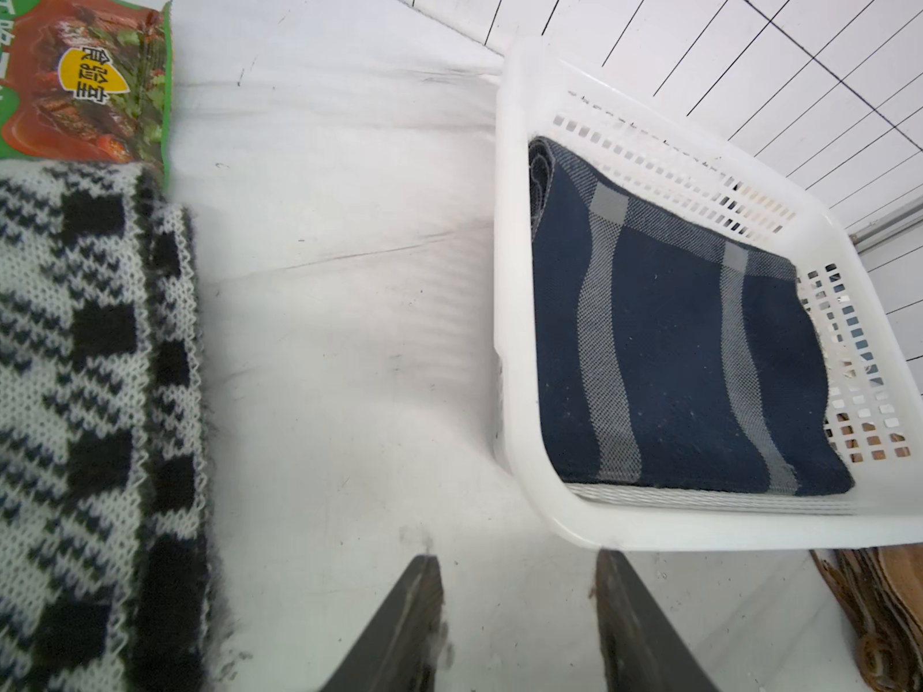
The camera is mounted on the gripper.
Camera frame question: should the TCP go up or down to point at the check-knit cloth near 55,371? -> Up
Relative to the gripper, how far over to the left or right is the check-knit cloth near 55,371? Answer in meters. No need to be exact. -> 0.15 metres left
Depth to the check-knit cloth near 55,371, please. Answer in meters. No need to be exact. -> 0.13 metres
